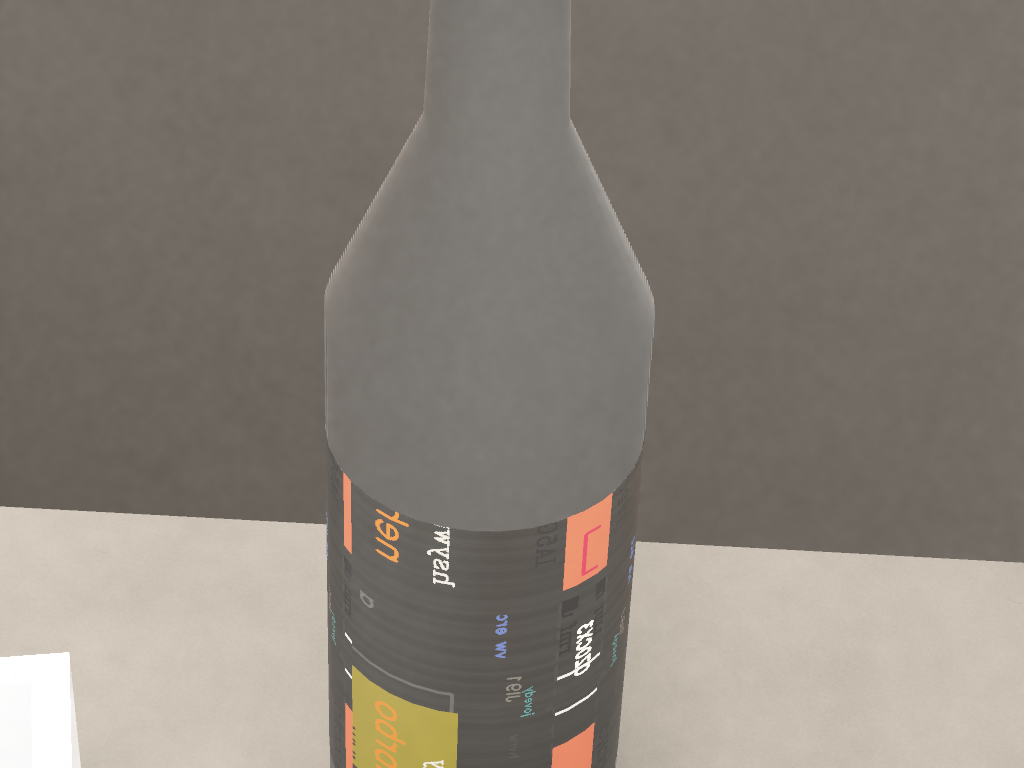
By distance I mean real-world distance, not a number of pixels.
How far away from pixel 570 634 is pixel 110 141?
496 mm

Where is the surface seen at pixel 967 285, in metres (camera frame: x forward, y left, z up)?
(1.117, -0.186, 0.040)

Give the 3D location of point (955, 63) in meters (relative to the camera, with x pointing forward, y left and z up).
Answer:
(1.048, -0.170, 0.123)

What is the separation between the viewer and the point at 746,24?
3.414 feet

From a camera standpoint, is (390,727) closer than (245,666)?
Yes

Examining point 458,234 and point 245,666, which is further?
point 245,666

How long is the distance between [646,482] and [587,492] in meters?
0.572

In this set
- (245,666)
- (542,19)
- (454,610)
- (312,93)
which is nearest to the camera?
(542,19)

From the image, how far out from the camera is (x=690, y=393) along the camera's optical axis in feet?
3.808

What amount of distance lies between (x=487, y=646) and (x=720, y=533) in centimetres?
57.6

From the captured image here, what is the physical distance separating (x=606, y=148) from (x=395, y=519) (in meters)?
0.475

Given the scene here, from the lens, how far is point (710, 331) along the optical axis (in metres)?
1.138

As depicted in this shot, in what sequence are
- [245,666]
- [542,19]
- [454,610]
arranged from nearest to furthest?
[542,19]
[454,610]
[245,666]

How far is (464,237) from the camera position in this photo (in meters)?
0.587

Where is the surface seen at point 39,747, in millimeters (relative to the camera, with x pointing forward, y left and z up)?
(666, 115, -89)

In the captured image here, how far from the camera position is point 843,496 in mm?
1195

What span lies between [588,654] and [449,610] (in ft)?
0.140

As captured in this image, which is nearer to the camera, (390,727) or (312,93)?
(390,727)

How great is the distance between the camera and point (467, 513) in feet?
2.026

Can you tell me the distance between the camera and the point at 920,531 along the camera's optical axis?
1206 mm

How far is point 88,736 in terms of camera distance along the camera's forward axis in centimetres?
77.0

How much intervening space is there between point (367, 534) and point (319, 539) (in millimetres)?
199

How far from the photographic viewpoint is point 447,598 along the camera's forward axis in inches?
25.04
